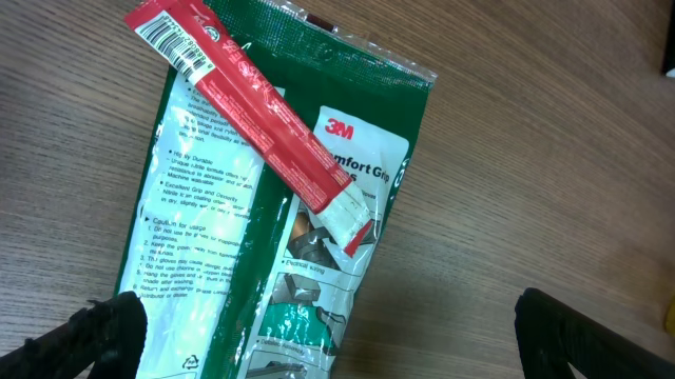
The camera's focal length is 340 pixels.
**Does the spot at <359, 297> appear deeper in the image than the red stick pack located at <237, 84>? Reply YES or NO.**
YES.

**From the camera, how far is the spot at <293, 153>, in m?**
0.167 metres.

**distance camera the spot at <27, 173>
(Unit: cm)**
15.3 centimetres.

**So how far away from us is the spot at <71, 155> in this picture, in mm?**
157 millimetres.

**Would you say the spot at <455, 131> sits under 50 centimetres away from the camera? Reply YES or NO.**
YES.

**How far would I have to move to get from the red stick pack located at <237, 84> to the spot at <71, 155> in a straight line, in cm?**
8.5 centimetres.

